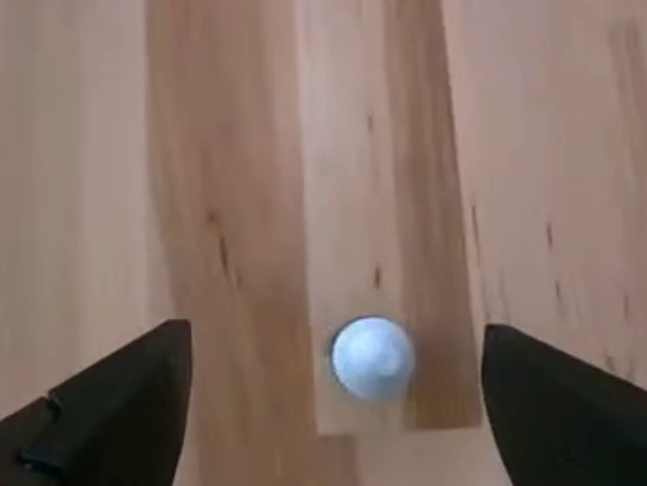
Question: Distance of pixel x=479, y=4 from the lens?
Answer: 18.0 centimeters.

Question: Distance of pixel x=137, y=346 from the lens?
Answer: 9.3 centimeters.

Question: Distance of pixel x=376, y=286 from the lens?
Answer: 16.5 centimeters.

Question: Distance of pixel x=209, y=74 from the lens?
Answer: 17.3 centimeters.

